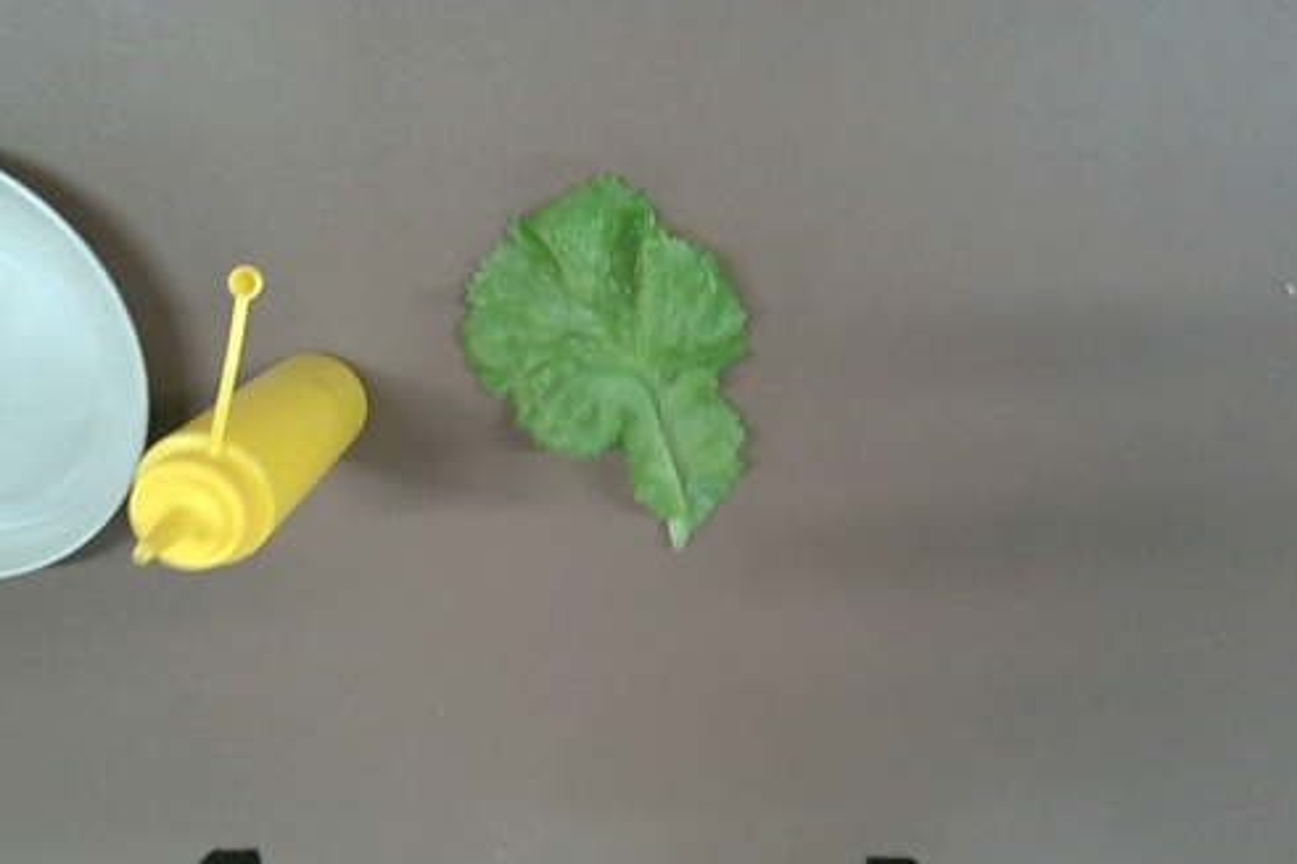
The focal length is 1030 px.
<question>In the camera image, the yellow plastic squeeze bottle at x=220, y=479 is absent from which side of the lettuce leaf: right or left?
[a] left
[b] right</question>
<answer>b</answer>
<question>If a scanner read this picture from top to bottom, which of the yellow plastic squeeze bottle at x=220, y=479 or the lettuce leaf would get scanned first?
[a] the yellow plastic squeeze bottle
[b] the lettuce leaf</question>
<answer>b</answer>
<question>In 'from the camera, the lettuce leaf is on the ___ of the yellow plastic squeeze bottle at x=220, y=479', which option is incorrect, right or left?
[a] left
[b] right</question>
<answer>a</answer>
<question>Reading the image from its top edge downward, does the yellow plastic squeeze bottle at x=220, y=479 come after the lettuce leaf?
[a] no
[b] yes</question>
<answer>b</answer>
